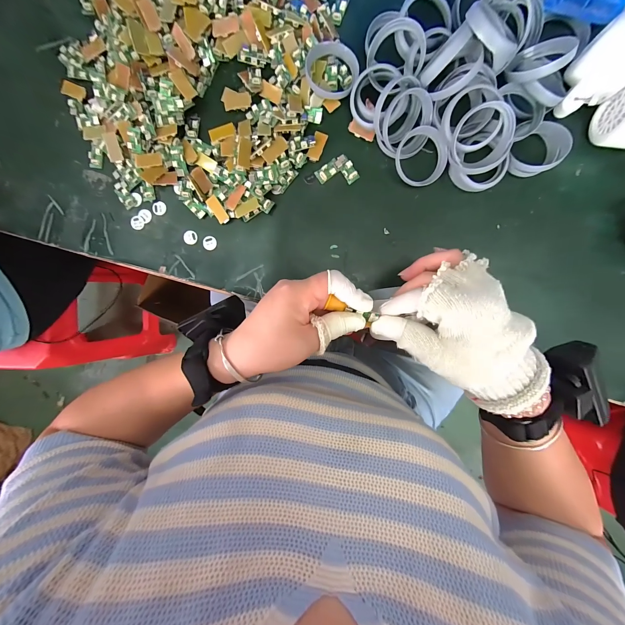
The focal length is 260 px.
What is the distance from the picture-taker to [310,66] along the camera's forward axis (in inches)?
11.87

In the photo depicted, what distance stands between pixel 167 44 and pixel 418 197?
1.126ft

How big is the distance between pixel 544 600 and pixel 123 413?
0.352 metres

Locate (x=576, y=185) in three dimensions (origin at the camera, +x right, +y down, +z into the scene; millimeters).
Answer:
(314, -151, 314)

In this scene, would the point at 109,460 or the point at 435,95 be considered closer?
the point at 109,460

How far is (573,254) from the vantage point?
1.080 ft

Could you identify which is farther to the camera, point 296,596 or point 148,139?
point 148,139

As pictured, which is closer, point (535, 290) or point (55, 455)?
point (55, 455)

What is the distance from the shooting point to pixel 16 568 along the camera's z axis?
0.147 m

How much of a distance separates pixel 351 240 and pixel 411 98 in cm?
16.7

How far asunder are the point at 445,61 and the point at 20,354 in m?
1.030

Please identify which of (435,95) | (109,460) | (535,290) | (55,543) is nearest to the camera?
(55,543)

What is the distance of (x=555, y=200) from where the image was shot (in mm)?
315

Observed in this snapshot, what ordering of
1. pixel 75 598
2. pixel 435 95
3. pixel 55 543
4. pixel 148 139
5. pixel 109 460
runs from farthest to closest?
pixel 148 139
pixel 435 95
pixel 109 460
pixel 55 543
pixel 75 598

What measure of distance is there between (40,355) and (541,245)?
111.7 centimetres

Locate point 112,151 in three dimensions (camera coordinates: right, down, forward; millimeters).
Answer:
(-243, -195, 320)

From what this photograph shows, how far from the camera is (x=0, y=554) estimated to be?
157mm

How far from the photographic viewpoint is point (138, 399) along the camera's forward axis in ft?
0.834

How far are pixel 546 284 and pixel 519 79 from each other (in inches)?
9.26

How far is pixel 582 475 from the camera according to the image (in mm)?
247

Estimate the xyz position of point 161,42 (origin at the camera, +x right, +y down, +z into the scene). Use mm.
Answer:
(-175, -313, 306)

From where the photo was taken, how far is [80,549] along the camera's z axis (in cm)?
15.3

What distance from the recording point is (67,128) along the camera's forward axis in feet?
1.102
